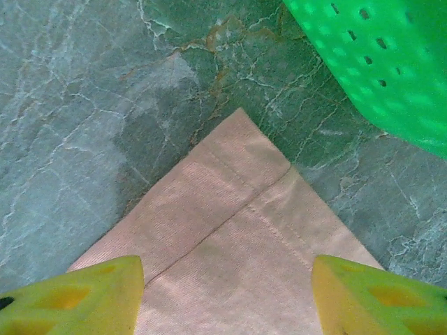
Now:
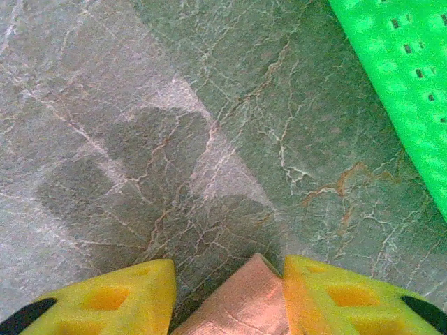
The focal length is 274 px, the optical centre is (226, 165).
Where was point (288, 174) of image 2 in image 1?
[149, 28]
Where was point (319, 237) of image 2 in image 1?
[190, 96]
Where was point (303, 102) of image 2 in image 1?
out of view
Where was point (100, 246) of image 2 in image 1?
out of view
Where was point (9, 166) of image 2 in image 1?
out of view
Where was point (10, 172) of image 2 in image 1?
out of view
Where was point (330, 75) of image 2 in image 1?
out of view
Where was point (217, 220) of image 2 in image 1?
[79, 72]
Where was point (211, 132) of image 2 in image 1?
out of view
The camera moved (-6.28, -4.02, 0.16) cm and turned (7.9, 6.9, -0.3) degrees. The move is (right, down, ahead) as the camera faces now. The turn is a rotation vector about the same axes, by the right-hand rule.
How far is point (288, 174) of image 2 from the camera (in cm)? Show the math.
In image 1: (149, 28)
Lens distortion: small
Corrected for the turn = (149, 28) rotated by (-7.9, -6.9, 0.3) degrees = (118, 68)
Shift in x = 118 - 288 = -170 px
Pixels from centre = 118 - 226 = -108 px
Depth = (focal length · move right - pixels from centre · move ahead) / shift = (274 · (-6.28) - (-108) · 0.16) / (-170) = (-1720.72 - (-17.28)) / (-170) = -1703.44 / (-170) = 10.0 cm
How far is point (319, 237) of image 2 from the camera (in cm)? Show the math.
In image 1: (190, 96)
Lens distortion: small
Corrected for the turn = (190, 96) rotated by (-7.9, -6.9, 0.3) degrees = (157, 134)
Shift in x = 157 - 319 = -162 px
Pixels from centre = 157 - 226 = -69 px
Depth = (focal length · move right - pixels from centre · move ahead) / shift = (274 · (-6.28) - (-69) · 0.16) / (-162) = (-1720.72 - (-11.04)) / (-162) = -1709.68 / (-162) = 10.6 cm
